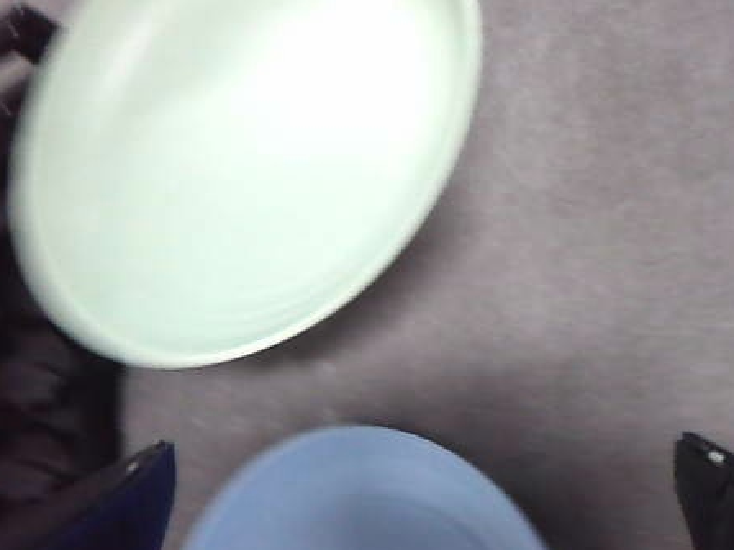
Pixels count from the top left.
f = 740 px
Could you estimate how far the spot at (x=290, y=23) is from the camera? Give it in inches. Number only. 14.3
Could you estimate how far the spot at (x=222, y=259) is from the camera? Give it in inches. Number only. 14.4
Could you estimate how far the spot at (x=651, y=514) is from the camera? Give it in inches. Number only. 10.2
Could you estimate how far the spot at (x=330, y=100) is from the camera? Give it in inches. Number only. 14.0
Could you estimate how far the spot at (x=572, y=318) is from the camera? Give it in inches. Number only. 11.6
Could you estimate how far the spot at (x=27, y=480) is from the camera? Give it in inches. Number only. 16.6
